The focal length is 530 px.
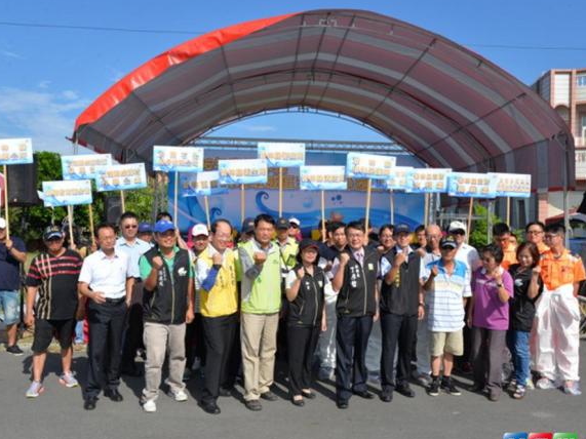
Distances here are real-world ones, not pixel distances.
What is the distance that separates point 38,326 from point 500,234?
4.79m

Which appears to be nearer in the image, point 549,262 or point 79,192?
point 549,262

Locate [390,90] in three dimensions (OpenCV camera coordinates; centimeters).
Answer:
(221, -292, 1211)

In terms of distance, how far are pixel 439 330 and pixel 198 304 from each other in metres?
2.33

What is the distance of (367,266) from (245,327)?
1.22 meters

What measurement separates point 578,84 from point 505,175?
770 inches

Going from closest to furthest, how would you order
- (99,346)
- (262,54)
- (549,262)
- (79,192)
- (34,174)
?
(99,346) < (549,262) < (79,192) < (34,174) < (262,54)

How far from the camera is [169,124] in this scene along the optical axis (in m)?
12.3

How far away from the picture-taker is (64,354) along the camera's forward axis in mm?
5209

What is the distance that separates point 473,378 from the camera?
17.6 ft

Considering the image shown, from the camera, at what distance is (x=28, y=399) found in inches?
190

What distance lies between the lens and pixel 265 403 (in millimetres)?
4760

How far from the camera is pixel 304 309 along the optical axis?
4677 millimetres

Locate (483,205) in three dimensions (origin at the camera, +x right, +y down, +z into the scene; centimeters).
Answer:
(545, -39, 1520)

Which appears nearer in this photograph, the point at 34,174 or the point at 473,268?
the point at 473,268

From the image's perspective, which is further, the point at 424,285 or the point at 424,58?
the point at 424,58

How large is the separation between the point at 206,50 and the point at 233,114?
22.5 ft

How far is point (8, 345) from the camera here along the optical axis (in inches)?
256

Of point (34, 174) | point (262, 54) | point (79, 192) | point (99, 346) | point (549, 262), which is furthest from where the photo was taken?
point (262, 54)

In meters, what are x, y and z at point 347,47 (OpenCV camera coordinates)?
(1.01, -3.19, 9.93)

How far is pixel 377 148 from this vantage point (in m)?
16.6

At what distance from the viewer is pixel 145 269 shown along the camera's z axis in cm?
460

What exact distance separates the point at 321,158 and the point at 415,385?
9.83m
